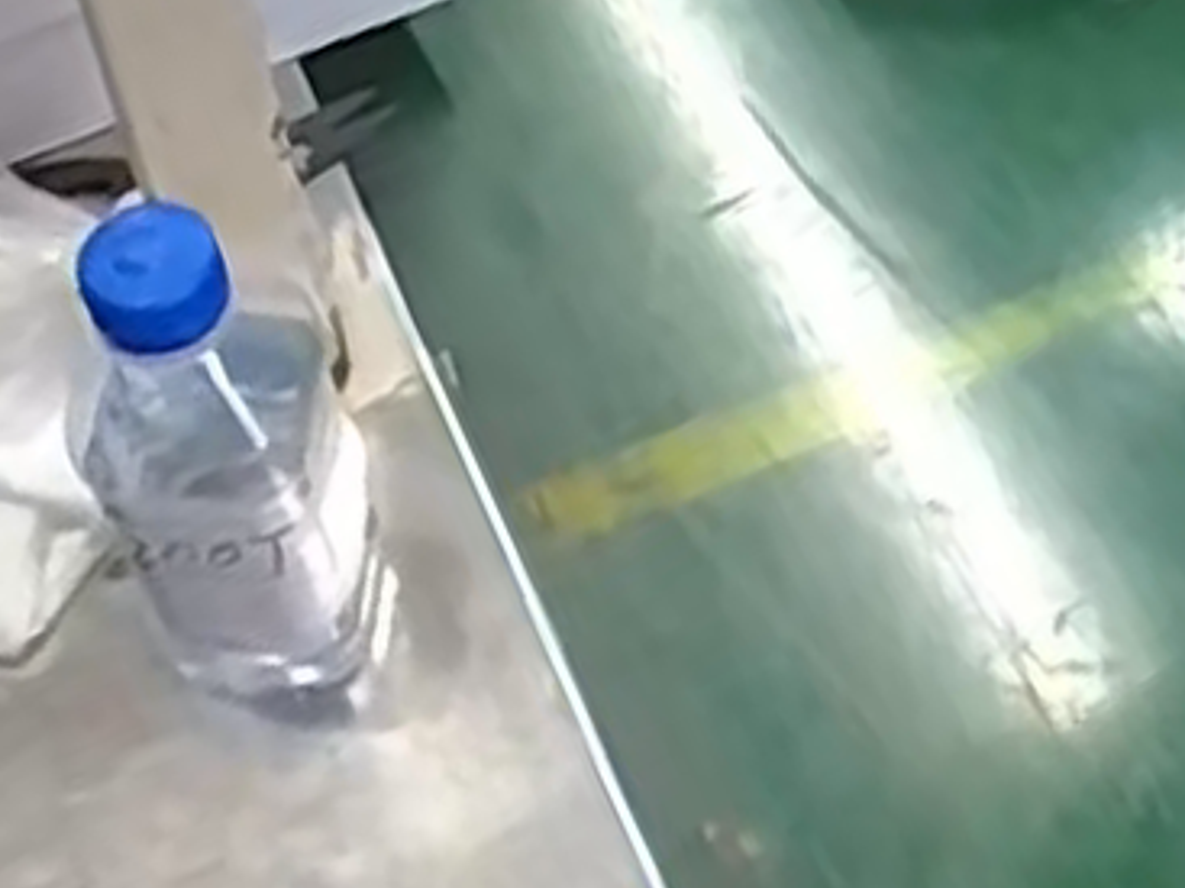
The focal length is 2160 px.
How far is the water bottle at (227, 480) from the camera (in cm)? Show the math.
Endpoints: (140, 196), (301, 694)
True span ≈ 13.2 cm
Apparent span = √((301 − 140)² + (694 − 196)²) = 523 px
Depth = focal length × true span ÷ apparent span = 2160 × 13.2 ÷ 523 = 54.5 cm
